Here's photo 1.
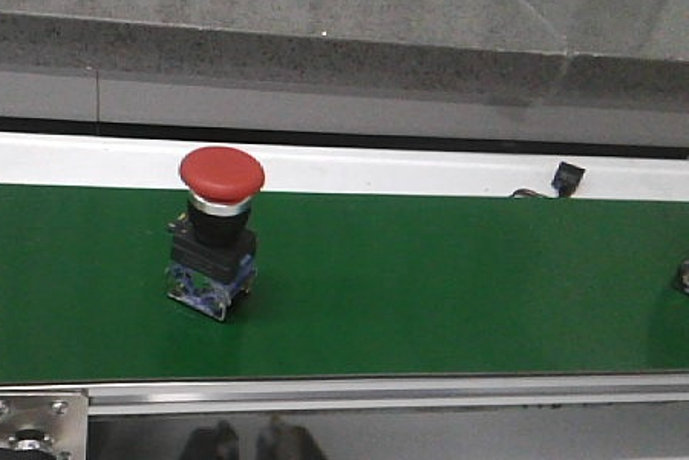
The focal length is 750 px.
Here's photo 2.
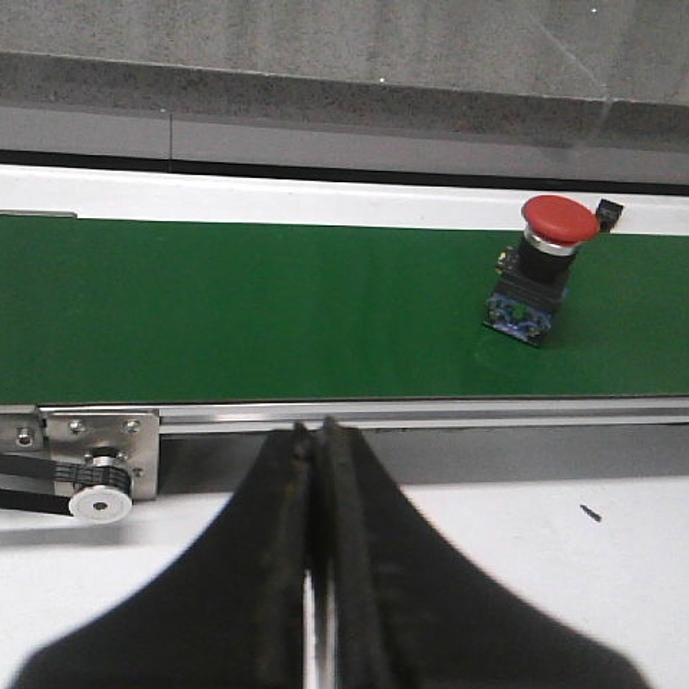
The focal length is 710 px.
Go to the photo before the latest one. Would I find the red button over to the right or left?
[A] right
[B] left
[B] left
